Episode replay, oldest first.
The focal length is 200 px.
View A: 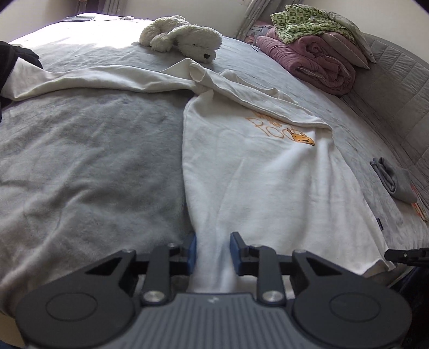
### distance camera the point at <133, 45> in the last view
48.8 cm

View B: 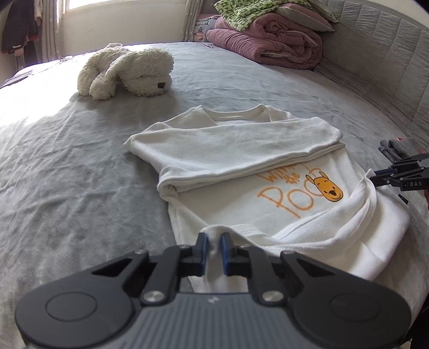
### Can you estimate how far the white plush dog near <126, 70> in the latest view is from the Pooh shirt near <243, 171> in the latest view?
34.5 cm

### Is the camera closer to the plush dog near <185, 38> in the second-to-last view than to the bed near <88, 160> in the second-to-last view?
no

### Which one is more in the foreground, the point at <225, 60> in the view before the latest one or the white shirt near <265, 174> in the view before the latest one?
the white shirt near <265, 174> in the view before the latest one

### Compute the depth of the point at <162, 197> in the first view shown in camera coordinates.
17.4 cm

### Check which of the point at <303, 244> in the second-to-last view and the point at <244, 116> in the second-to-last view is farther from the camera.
the point at <244, 116> in the second-to-last view

